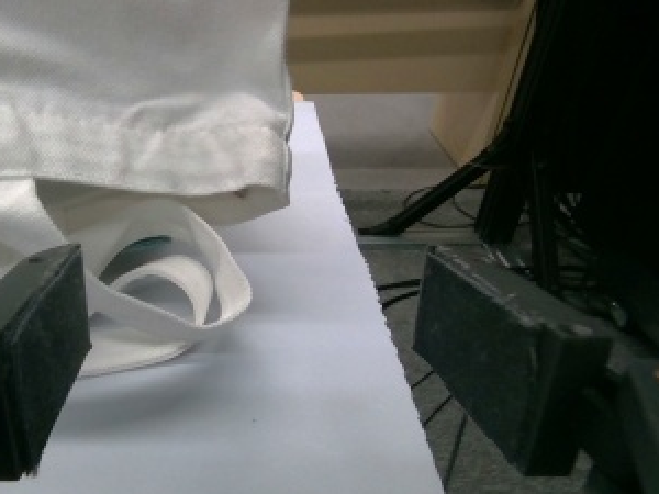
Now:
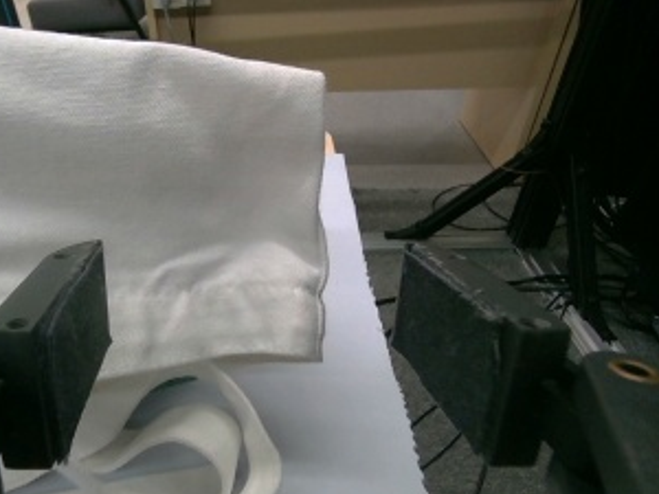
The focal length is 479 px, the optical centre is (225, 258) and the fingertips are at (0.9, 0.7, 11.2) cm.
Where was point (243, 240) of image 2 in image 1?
[215, 92]
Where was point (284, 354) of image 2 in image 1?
[254, 184]
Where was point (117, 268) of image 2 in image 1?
[95, 99]
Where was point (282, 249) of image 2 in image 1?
[251, 97]
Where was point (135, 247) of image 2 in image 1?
[112, 81]
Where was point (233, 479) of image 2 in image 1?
[206, 312]
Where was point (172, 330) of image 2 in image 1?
[147, 161]
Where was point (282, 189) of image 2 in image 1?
[250, 40]
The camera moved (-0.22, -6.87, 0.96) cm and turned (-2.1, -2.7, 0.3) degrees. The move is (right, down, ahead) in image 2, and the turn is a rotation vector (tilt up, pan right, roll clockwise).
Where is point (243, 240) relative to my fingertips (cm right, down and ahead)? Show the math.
In image 1: (215, 92)
Lens distortion: small
With the camera's turn undone = (215, 92) rotated by (2.1, 2.7, -0.3) degrees = (237, 72)
Shift in y = 72 − 240 = -168 px
Pixels from centre = 72 − 258 = -186 px
Depth = (focal length × move down − pixels from centre × move ahead) / shift = (479 × (-6.87) − (-186) × 0.96) / (-168) = (-3290.73 − (-178.56)) / (-168) = -3112.17 / (-168) = 18.5 cm
Right of the camera = (x − centre x) × depth / focal length = (243 − 225) × 18.5 / 479 = 0.7 cm
Down from the camera = (y − centre y) × depth / focal length = (240 − 258) × 18.5 / 479 = -0.7 cm
Offset = (right, down, depth) − fingertips = (0.7, -0.7, 18.5) − (0.9, 0.7, 11.2) = (-0.2, -1.4, 7.3) cm
Would the fingertips close on that exact spot? no
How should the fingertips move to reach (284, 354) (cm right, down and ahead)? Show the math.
In image 1: (254, 184)
Lens distortion: small
With the camera's turn undone = (254, 184) rotated by (2.1, 2.7, -0.3) degrees = (277, 165)
Shift in y = 165 − 354 = -189 px
Pixels from centre = 165 − 258 = -93 px
Depth = (focal length × move down − pixels from centre × move ahead) / shift = (479 × (-6.87) − (-93) × 0.96) / (-189) = (-3290.73 − (-89.28)) / (-189) = -3201.45 / (-189) = 16.9 cm
Right of the camera = (x − centre x) × depth / focal length = (284 − 225) × 16.9 / 479 = 2.1 cm
Down from the camera = (y − centre y) × depth / focal length = (354 − 258) × 16.9 / 479 = 3.4 cm
Offset = (right, down, depth) − fingertips = (2.1, 3.4, 16.9) − (0.9, 0.7, 11.2) = (1.2, 2.7, 5.7) cm
Would the fingertips close on that exact spot? no
